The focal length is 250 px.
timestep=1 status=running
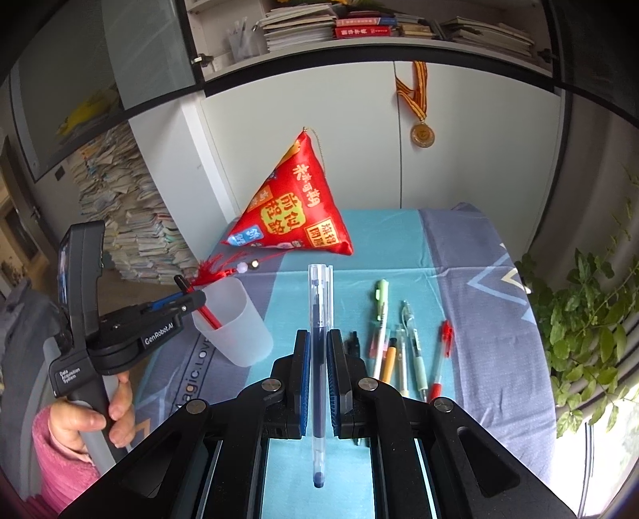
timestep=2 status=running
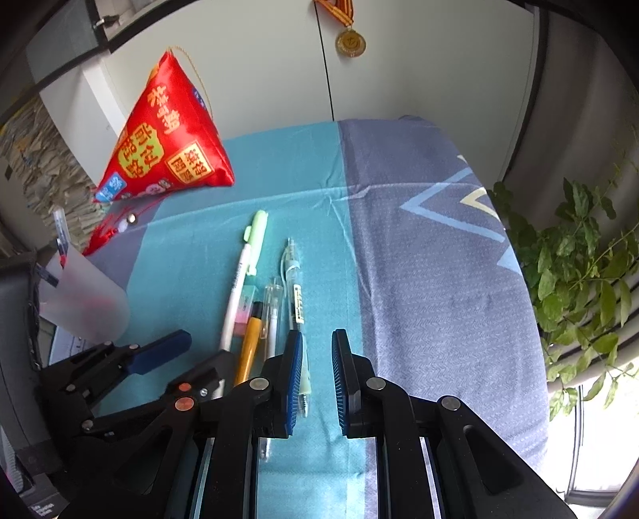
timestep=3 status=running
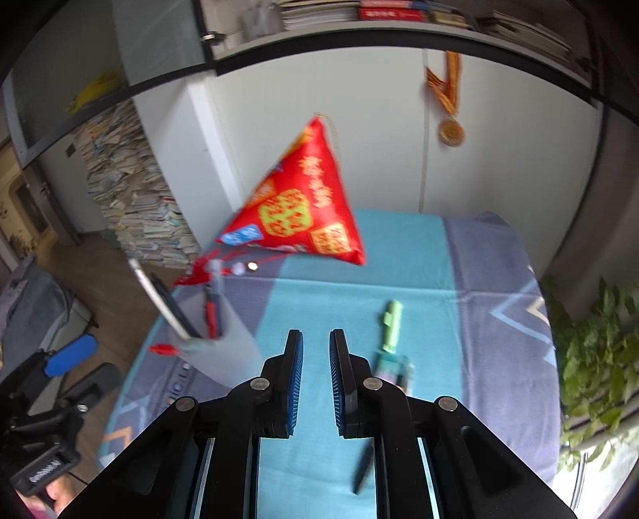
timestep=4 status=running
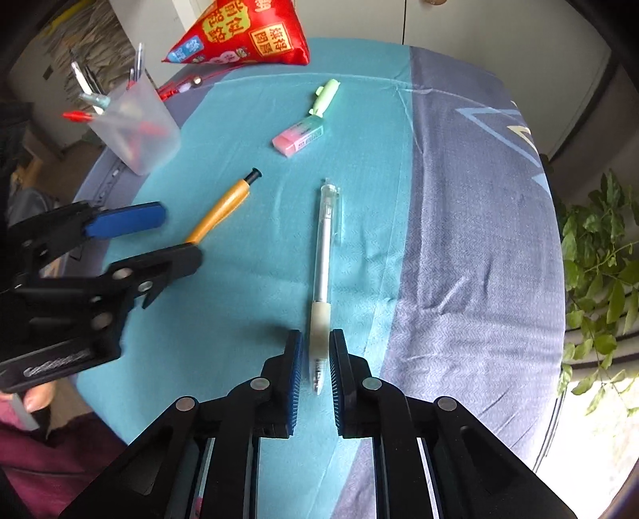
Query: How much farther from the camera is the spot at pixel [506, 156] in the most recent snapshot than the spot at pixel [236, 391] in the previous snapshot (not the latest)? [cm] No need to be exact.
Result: 9 cm.
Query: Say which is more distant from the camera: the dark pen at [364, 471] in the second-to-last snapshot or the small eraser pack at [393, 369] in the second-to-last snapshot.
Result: The small eraser pack.
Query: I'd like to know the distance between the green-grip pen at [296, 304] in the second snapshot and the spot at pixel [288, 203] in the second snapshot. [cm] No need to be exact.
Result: 11 cm.
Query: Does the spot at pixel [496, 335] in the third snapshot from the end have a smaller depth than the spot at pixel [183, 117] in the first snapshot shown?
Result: Yep.
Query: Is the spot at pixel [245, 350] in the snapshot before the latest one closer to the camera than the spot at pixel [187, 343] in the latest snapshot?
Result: Nope.
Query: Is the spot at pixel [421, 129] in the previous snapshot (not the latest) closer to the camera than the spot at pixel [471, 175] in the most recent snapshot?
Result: Nope.
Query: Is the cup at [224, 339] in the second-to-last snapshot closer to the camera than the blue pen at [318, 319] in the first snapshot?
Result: Nope.
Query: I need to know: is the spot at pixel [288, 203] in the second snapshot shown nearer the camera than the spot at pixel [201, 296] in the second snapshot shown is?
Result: Nope.
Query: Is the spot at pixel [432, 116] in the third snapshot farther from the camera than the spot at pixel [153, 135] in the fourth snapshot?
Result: Yep.
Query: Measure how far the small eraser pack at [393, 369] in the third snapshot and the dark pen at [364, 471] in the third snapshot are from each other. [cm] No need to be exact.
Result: 11 cm.
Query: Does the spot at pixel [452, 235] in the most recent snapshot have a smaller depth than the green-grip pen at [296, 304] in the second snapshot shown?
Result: Yep.
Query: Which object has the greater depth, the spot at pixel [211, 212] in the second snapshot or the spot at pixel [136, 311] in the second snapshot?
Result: The spot at pixel [211, 212] in the second snapshot.
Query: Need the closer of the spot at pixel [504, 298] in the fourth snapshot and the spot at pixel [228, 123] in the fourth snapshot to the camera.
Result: The spot at pixel [504, 298] in the fourth snapshot.
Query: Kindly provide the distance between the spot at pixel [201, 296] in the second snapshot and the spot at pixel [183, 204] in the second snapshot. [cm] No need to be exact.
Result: 15 cm.
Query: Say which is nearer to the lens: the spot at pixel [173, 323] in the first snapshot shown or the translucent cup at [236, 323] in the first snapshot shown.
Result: The spot at pixel [173, 323] in the first snapshot shown.
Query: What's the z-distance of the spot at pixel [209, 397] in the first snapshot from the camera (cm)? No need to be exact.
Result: 27 cm.
